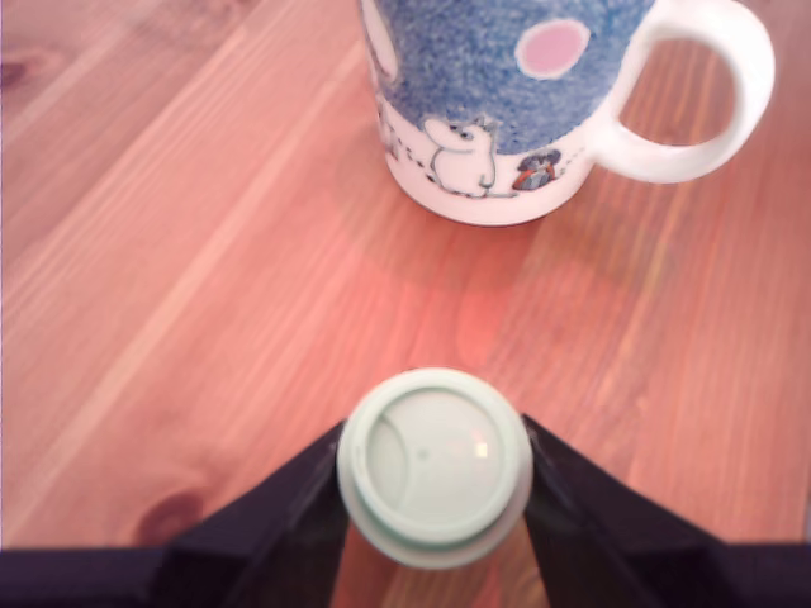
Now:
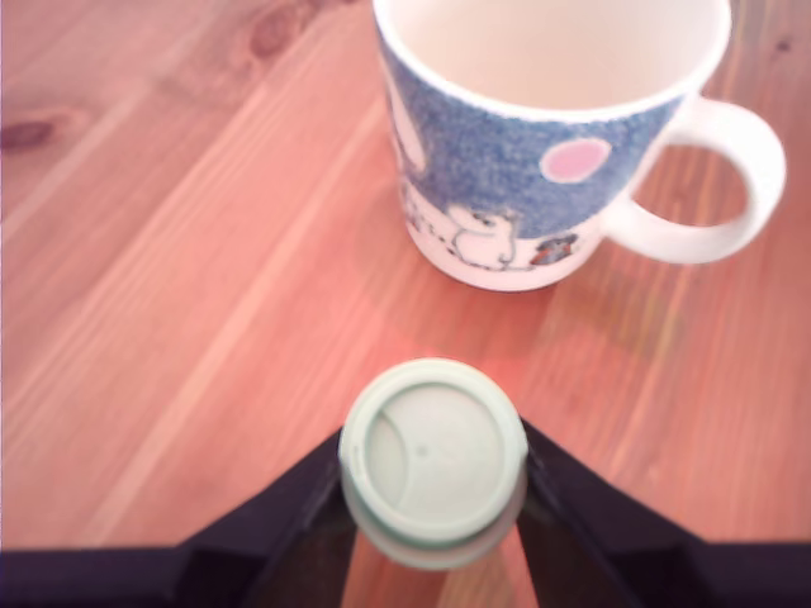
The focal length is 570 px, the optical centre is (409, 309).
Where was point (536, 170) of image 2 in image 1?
[512, 62]
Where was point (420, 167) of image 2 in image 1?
[393, 75]
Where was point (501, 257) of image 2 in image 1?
[481, 180]
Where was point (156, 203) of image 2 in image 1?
[128, 140]
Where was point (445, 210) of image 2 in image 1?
[421, 126]
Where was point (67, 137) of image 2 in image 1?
[40, 78]
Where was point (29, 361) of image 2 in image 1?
out of view
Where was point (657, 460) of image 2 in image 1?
[645, 391]
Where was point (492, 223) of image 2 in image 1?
[470, 135]
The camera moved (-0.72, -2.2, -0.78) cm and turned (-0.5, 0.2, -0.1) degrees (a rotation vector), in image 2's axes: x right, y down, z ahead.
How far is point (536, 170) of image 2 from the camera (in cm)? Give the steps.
In image 1: (512, 62)
Lens distortion: small
Corrected for the turn = (512, 62) rotated by (0.5, -0.2, 0.1) degrees = (511, 56)
Disparity in y = 56 - 170 = -114 px
Pixels from centre = 56 - 309 = -253 px
Depth = (focal length · move down - pixels from centre · move ahead) / disparity = (570 · (-2.2) - (-253) · (-0.78)) / (-114) = (-1254 - 197.34) / (-114) = -1451.34 / (-114) = 12.7 cm
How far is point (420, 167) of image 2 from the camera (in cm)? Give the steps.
In image 1: (393, 75)
Lens distortion: small
Corrected for the turn = (393, 75) rotated by (0.5, -0.2, 0.1) degrees = (391, 69)
Disparity in y = 69 - 167 = -98 px
Pixels from centre = 69 - 309 = -240 px
Depth = (focal length · move down - pixels from centre · move ahead) / disparity = (570 · (-2.2) - (-240) · (-0.78)) / (-98) = (-1254 - 187.2) / (-98) = -1441.2 / (-98) = 14.7 cm
